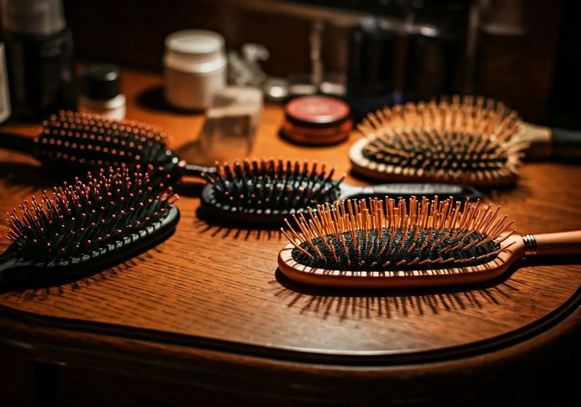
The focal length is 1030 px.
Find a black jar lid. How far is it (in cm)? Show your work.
Location: (100, 81)
Opposite edges: (81, 83), (119, 80)
Apparent size = sqrt((119 - 81)**2 + (83 - 80)**2) = 38 px
Physical size ~ 3.4 cm
Distance from the camera = focal length * physical size / apparent size = 1030 * 3.4 / 38 = 92.2 cm
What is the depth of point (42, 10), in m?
0.88
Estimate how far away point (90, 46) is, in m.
1.08
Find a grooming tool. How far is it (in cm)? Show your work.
Location: (294, 189)
Opposite edges: (201, 191), (478, 191)
Apparent size = 478 - 201 = 277 px
Physical size ~ 21.1 cm
Distance from the camera = focal length * physical size / apparent size = 1030 * 21.1 / 277 = 78.5 cm
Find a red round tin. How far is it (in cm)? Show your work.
Location: (317, 120)
Opposite edges: (284, 120), (352, 121)
Apparent size = sqrt((352 - 284)**2 + (121 - 120)**2) = 68 px
Physical size ~ 6.0 cm
Distance from the camera = focal length * physical size / apparent size = 1030 * 6.0 / 68 = 90.9 cm
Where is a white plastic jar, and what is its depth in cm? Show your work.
Location: (193, 68)
Opposite edges: (186, 109), (200, 29)
Apparent size = sqrt((200 - 186)**2 + (109 - 29)**2) = 81 px
Physical size ~ 7.4 cm
Distance from the camera = focal length * physical size / apparent size = 1030 * 7.4 / 81 = 94.1 cm
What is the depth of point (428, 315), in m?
0.70
